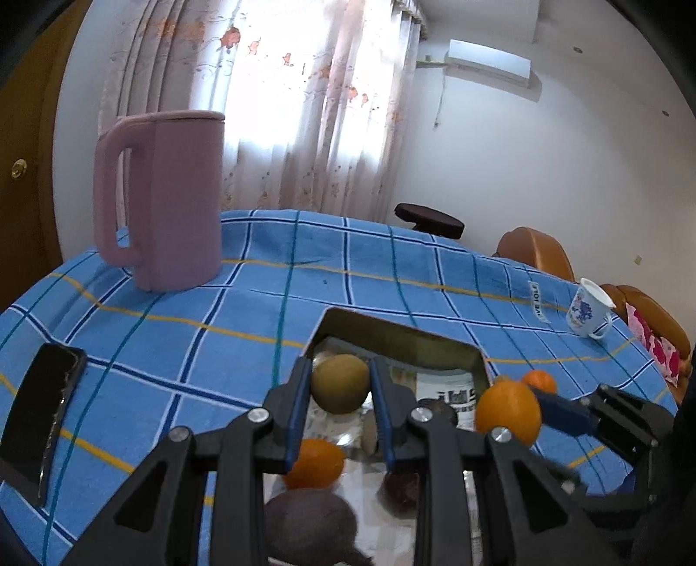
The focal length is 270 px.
Is it more than 1 in from the camera to point (237, 479)? Yes or no?
Yes
Which object has the greater depth, point (257, 430) or point (148, 220)?
Point (148, 220)
What's the distance from my viewpoint to point (154, 308)?
9.5 in
What's the as-the-crow-flies distance from point (221, 395) to point (257, 430)?
5.2 in
Could you check which is nearer to the camera, point (533, 172) or point (221, 395)?
Point (221, 395)
For this image, determine the depth of point (379, 363).
4.4 in
